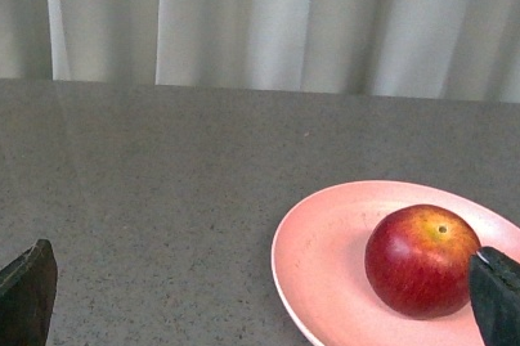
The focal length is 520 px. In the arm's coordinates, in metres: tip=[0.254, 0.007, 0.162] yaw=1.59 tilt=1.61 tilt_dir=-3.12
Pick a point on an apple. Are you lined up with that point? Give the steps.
Apple: pixel (420, 257)
Spot straight below the gripper: below the image
Gap right in the image ≈ 0.140 m
Gap up in the image ≈ 0.196 m
Image right, in the arm's axes = (cos(yaw), sin(yaw)) = (cos(1.59), sin(1.59)) = (-0.019, 1.000)
Image up, in the arm's axes = (-sin(yaw), cos(yaw)) = (-1.000, -0.019)
Move = gap right * image right + gap up * image up = 0.140 * (-0.019, 1.000) + 0.196 * (-1.000, -0.019) = (-0.199, 0.136) m
Target = tip + move = (0.254, 0.007) + (-0.199, 0.136) = (0.055, 0.143) m
Length of the move = sqrt((-0.199)^2 + 0.136^2) = 0.241 m
Lined up (within 0.02 m)? 0.241 >= 0.02, so no
